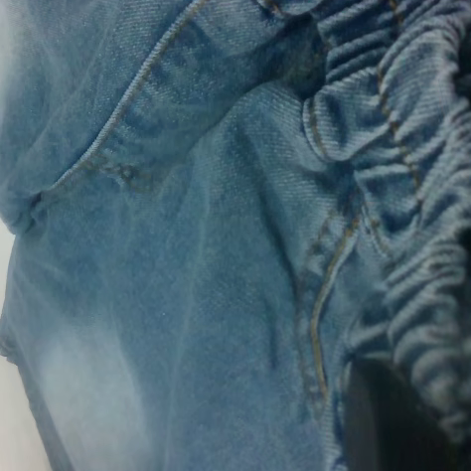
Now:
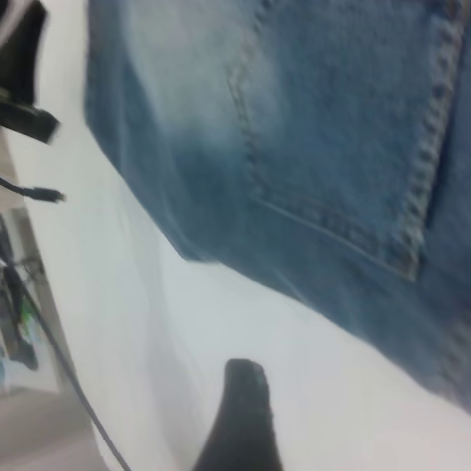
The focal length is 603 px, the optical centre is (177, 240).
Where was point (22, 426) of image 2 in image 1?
out of view
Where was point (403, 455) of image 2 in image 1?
out of view
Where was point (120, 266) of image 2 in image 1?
out of view
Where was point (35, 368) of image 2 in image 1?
out of view
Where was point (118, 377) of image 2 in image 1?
out of view
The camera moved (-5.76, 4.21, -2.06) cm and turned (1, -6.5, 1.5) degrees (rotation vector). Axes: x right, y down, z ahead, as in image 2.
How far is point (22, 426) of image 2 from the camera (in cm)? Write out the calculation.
In image 1: out of view, so can't triangulate
Estimated depth ≈ 333.3 cm
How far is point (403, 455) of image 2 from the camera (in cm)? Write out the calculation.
In image 1: out of view, so can't triangulate
Estimated depth ≈ 31.6 cm
